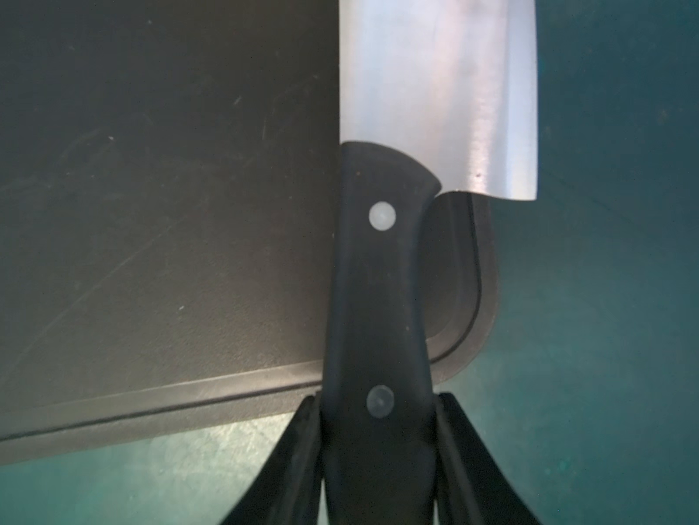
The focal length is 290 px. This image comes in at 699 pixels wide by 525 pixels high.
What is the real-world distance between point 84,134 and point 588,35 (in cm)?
25.6

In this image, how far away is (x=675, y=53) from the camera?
148 millimetres

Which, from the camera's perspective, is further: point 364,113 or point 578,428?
point 578,428

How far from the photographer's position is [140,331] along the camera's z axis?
0.464 feet

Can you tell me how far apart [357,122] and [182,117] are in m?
0.095

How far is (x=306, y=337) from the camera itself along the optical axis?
143 millimetres

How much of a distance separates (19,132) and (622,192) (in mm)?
294

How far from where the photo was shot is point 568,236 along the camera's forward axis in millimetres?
145

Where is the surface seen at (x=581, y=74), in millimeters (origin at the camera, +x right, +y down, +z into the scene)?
(124, -93, 146)

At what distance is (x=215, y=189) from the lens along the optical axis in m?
0.142

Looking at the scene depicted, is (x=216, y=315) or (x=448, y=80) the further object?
(x=216, y=315)

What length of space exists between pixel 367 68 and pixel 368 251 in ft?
0.189

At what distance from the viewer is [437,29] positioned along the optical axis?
96mm

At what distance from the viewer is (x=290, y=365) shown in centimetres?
14.3

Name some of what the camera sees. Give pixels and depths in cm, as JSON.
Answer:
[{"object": "knife", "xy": [434, 82], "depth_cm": 9.7}, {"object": "black handle", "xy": [376, 295], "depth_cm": 8.6}]

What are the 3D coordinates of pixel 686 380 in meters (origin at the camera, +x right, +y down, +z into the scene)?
(0.180, 0.059, 0.147)

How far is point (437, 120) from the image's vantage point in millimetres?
98
